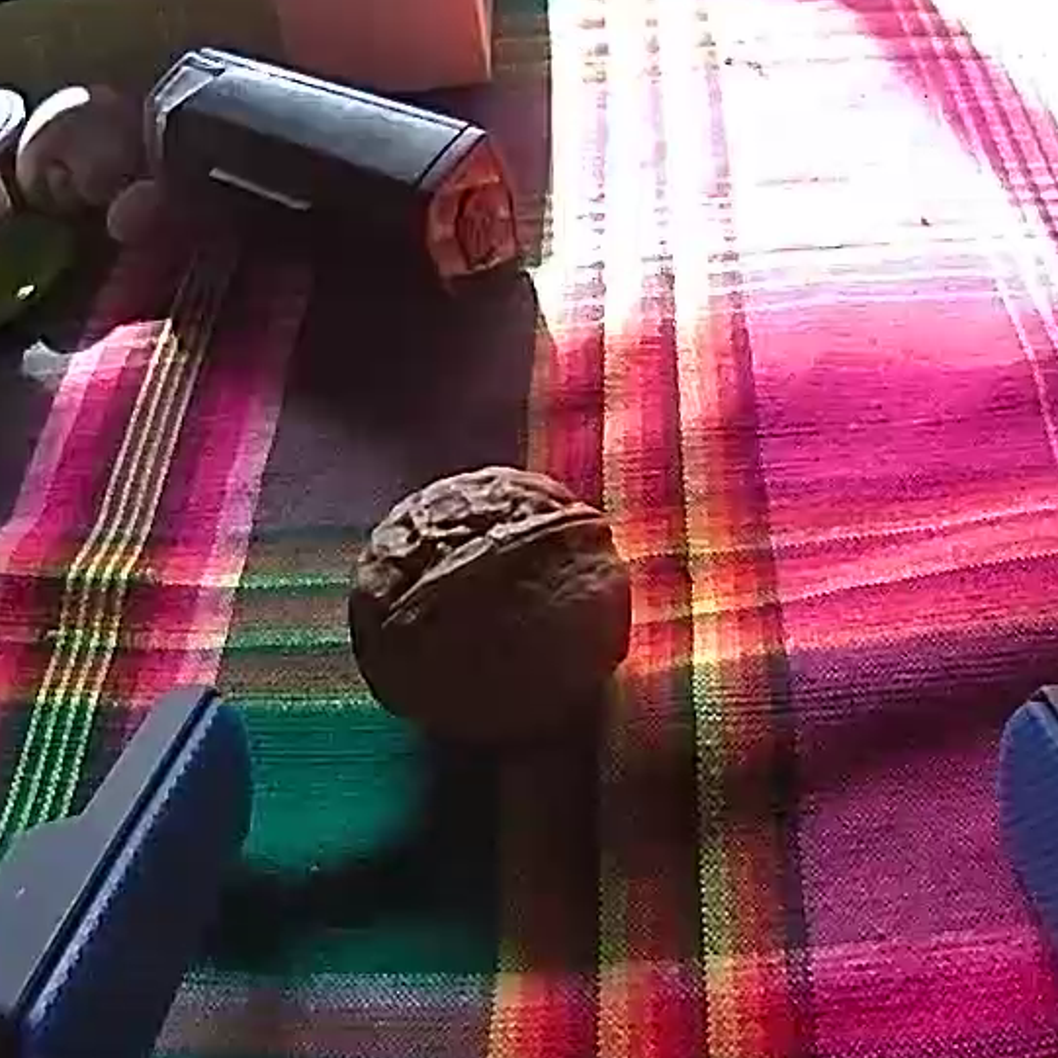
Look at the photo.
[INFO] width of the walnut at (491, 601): 2.9 cm
